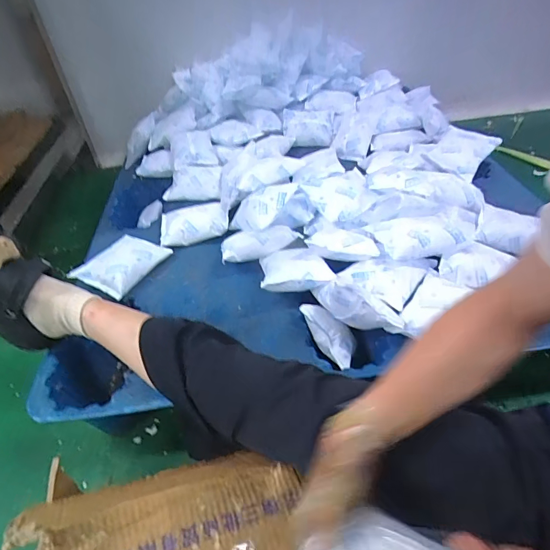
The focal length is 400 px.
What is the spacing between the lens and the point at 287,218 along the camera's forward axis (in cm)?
79.0

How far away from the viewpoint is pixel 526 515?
1.121ft

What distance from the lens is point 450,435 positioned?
14.99 inches

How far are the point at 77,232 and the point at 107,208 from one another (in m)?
0.28

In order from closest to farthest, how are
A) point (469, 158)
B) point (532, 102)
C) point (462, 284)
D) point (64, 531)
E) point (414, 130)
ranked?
point (64, 531)
point (462, 284)
point (469, 158)
point (414, 130)
point (532, 102)

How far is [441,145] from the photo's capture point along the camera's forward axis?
93.1 centimetres

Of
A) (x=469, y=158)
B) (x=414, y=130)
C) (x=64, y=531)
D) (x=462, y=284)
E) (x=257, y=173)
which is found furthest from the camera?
(x=414, y=130)

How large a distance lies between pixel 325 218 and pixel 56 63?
1051mm

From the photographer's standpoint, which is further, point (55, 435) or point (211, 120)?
point (211, 120)

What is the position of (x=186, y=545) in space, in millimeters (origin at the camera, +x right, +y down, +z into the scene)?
(-82, 250, 366)

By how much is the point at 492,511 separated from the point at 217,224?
661mm

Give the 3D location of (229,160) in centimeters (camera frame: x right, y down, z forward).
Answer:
(-12.6, -31.9, 109.5)

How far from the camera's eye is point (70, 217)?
48.28 inches

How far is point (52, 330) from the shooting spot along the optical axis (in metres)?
0.62

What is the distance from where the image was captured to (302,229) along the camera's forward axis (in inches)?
32.24

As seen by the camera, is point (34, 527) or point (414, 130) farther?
point (414, 130)

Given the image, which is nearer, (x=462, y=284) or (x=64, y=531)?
(x=64, y=531)

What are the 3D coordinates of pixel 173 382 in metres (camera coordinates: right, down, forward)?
(-0.131, 0.137, 0.507)

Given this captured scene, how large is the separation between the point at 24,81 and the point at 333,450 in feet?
5.06

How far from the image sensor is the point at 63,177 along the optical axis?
1342 millimetres

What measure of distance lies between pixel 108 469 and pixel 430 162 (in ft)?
2.92

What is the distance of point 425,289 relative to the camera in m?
0.63

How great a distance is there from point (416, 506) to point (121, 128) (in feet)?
4.59
